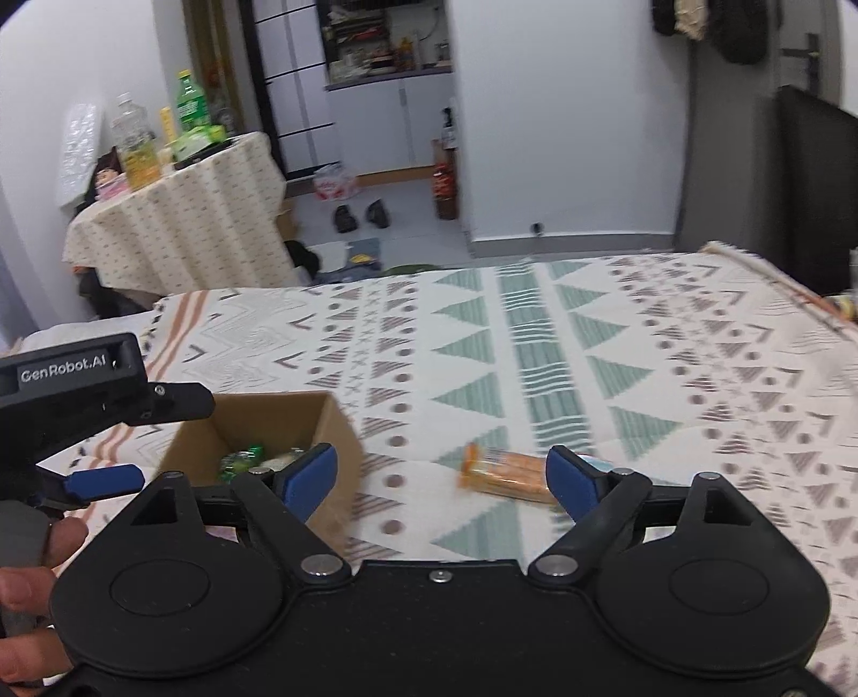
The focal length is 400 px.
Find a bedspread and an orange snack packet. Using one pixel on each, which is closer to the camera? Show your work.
Bedspread: pixel (536, 349), depth: about 47.9 cm
Orange snack packet: pixel (509, 472), depth: about 32.3 cm
Compare the depths: 32.3 < 47.9
Closer to the camera: orange snack packet
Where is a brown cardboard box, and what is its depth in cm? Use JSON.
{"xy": [332, 429], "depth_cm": 29.9}
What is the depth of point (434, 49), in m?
2.324
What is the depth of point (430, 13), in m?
2.136
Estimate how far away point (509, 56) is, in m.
1.108
